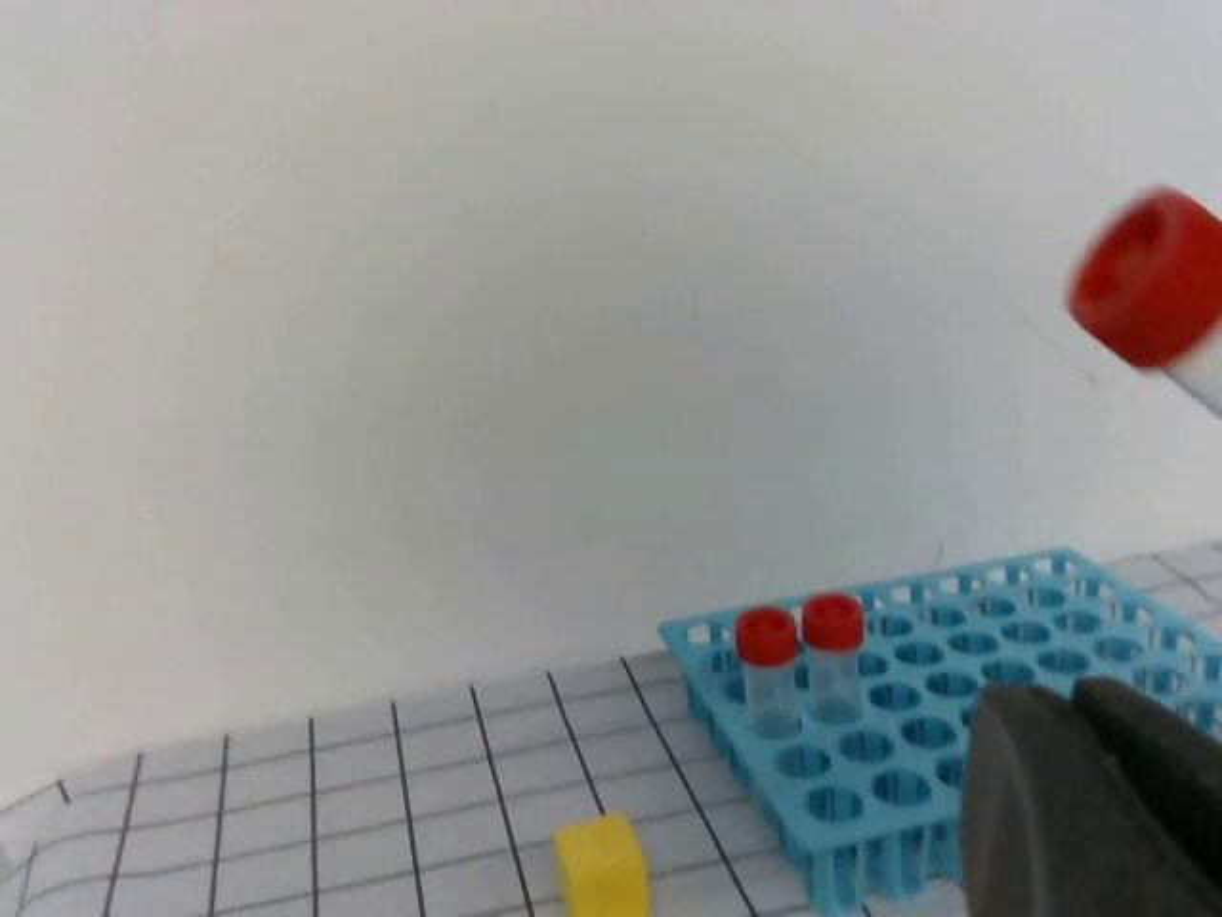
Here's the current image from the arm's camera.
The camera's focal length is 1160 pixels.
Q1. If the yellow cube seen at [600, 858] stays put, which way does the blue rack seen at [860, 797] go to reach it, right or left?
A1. Left.

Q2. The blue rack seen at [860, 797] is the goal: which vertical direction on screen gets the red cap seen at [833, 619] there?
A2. Down.

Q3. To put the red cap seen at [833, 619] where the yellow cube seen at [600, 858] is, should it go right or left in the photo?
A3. Left.

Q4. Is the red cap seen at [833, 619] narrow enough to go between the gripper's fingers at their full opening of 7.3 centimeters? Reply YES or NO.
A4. YES.

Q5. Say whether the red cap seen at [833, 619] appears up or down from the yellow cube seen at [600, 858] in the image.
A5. Up.

